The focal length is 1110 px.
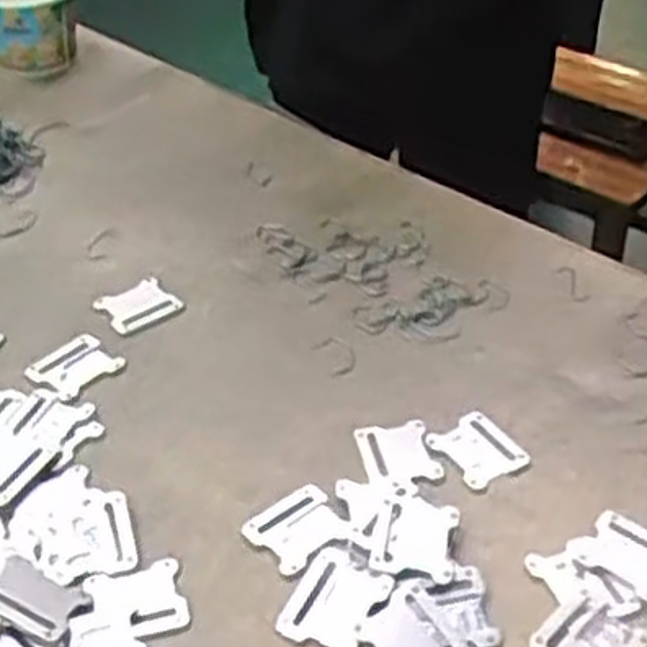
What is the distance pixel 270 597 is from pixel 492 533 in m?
0.130

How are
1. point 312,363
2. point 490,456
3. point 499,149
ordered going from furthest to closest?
point 499,149, point 312,363, point 490,456

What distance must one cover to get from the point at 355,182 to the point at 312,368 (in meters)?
0.219

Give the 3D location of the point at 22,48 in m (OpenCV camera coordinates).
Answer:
(-0.278, -0.254, 1.021)

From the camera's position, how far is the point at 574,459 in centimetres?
66.7

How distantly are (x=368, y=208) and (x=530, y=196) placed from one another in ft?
1.565

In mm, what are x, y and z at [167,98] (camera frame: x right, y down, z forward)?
(-142, -205, 1009)

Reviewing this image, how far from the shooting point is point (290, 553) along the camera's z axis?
0.613 m

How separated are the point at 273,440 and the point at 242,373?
61 millimetres

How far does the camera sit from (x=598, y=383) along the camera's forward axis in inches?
28.67

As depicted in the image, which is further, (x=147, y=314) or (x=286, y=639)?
(x=147, y=314)

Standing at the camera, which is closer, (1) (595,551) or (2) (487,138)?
(1) (595,551)

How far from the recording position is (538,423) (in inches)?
27.12

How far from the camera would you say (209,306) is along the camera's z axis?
76.7 centimetres

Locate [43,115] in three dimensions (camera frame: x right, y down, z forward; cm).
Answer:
(-25.2, -18.7, 99.8)

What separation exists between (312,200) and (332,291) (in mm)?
120

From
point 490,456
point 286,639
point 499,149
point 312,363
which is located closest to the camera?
point 286,639

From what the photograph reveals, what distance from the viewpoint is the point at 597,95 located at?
4.517 ft

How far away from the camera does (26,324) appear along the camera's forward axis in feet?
2.472

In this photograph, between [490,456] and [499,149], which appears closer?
[490,456]

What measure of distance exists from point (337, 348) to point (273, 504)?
0.137 meters

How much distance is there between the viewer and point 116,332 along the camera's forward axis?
0.751m

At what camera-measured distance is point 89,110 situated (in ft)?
3.298
